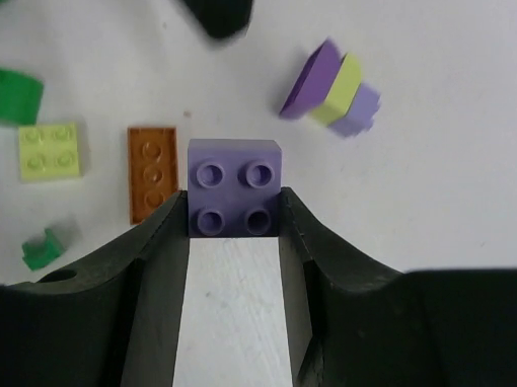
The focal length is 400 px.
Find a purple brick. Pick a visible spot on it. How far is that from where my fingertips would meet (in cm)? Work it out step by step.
Where the fingertips would meet: at (235, 198), depth: about 14.9 cm
Purple brick: at (234, 173), depth: about 13.8 cm
Ahead = object depth - fingertip depth = 13.8 - 14.9 = -1.1 cm
Right of the fingertips: about 0.0 cm
Down from the fingertips: about -1.0 cm
Straight-line distance = sqrt(ahead^2 + right^2 + down^2) = sqrt((-1.1)^2 + 0.0^2 + (-1.0)^2) = 1.5 cm
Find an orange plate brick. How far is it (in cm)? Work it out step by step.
Pixel: (151, 146)
Edges: (128, 176), (176, 174)
Size in pixels = sqrt((176 - 128)^2 + (176 - 174)^2) = 48 px
Actual size: about 3.0 cm
Depth = focal length * actual size / size in pixels = 400 * 3.0 / 48 = 25.0 cm
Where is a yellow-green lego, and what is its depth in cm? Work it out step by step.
Pixel: (334, 108)
Edges: (322, 123), (358, 63)
Size in pixels = sqrt((358 - 322)^2 + (123 - 63)^2) = 70 px
Actual size: about 5.3 cm
Depth = focal length * actual size / size in pixels = 400 * 5.3 / 70 = 30.3 cm
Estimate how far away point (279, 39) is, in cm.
32.6
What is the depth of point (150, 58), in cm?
28.8
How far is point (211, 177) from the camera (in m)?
0.138
